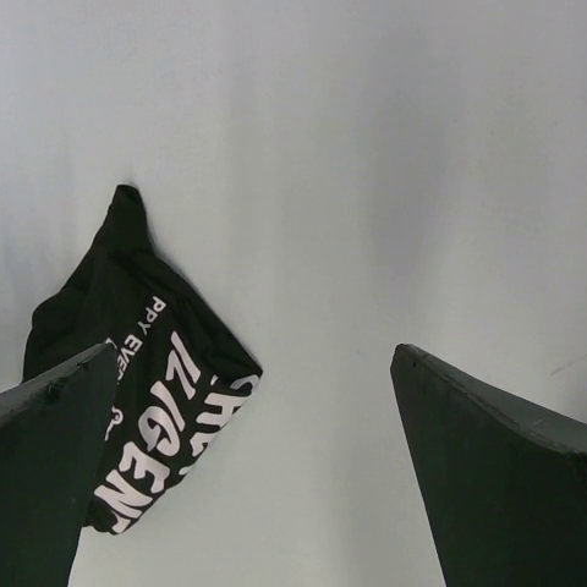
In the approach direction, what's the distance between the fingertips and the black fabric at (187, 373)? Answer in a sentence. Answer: In the gripper's forward direction, the gap from the tips to the black fabric at (187, 373) measures 4.4 inches.
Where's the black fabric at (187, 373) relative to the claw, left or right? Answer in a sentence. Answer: Measured against the claw, the black fabric at (187, 373) lies left.
